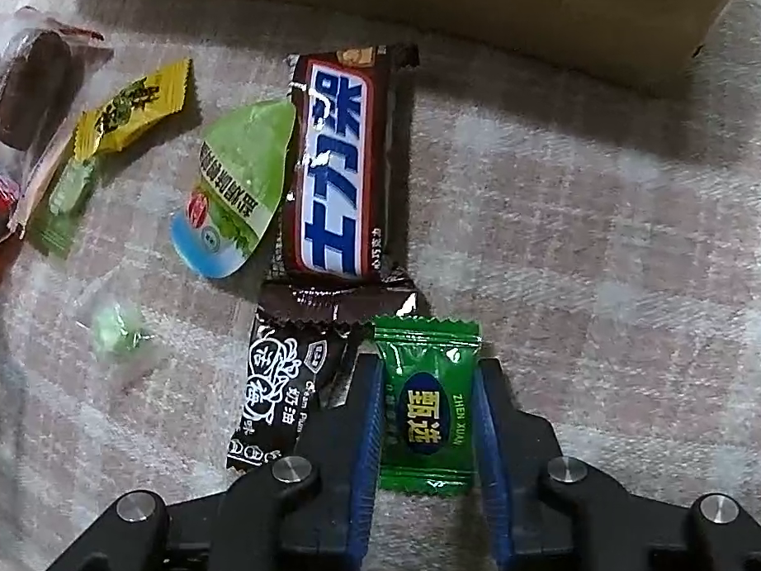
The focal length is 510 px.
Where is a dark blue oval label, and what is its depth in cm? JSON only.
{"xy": [420, 405], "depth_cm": 11.3}
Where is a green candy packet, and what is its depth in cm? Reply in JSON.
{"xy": [429, 356], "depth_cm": 11.4}
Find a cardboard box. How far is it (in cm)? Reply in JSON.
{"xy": [622, 6], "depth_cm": 9.9}
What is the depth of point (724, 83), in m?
0.133
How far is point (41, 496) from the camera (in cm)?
13.4
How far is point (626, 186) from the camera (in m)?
0.132
